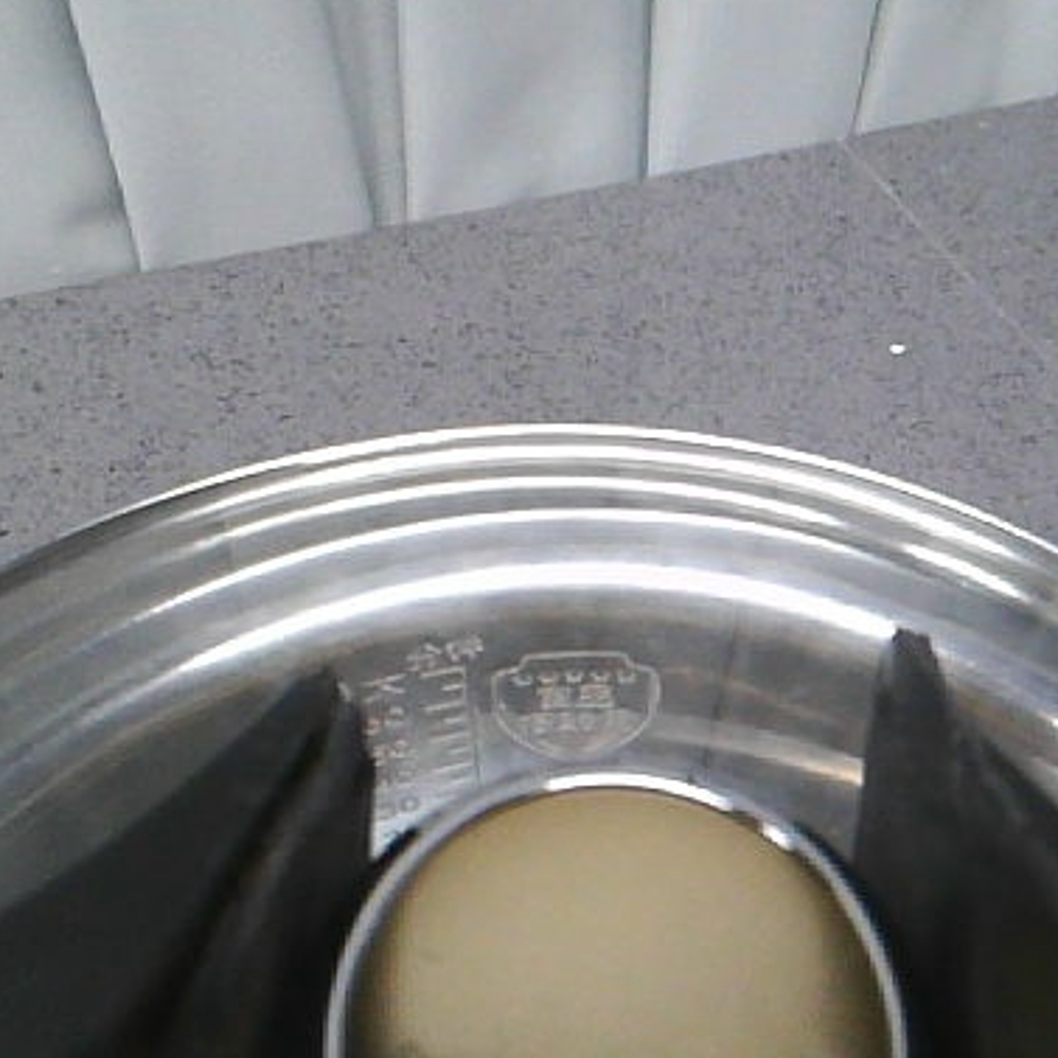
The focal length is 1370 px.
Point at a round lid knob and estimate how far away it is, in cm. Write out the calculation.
Position in the image: (621, 992)
Opposite edges: (332, 994), (902, 994)
Size in pixels = 902 - 332 = 570 px
True size ~ 3.9 cm
Distance = focal length * true size / size in pixels = 1370 * 3.9 / 570 = 9.4 cm
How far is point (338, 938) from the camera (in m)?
0.106
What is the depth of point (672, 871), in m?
0.101
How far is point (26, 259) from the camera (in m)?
0.456
